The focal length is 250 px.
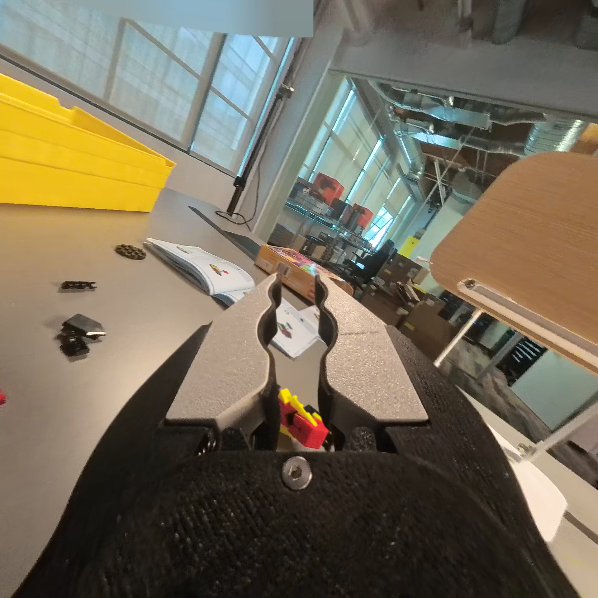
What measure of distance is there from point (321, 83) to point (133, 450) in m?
4.062

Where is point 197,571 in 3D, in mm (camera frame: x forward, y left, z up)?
(39, 16, -42)

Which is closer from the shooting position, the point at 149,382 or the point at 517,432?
the point at 149,382

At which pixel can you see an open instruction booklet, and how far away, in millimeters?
(200, 265), 333 millimeters

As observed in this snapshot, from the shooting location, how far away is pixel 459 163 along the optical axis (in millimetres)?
4817

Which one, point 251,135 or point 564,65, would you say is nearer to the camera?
point 564,65

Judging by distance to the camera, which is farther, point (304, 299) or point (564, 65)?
point (564, 65)

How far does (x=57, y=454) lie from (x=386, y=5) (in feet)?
13.535

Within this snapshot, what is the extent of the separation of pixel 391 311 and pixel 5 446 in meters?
2.913

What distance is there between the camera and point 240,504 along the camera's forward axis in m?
0.046

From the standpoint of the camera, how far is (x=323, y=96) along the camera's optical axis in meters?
3.165

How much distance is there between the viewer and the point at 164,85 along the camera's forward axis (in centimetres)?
236.6

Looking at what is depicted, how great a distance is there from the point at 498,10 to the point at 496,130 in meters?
1.820

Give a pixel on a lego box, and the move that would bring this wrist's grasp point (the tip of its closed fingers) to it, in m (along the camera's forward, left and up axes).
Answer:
(291, 268), offset (0.330, 0.014, 0.045)

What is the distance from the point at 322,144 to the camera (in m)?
4.153

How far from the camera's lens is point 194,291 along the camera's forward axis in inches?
12.06

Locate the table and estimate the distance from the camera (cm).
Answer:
(81, 333), 17.5 cm

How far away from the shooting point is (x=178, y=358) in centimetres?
8.1

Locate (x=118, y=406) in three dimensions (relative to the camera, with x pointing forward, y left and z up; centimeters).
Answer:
(15.0, 10.8, -6.4)

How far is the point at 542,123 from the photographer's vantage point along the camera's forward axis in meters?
2.706
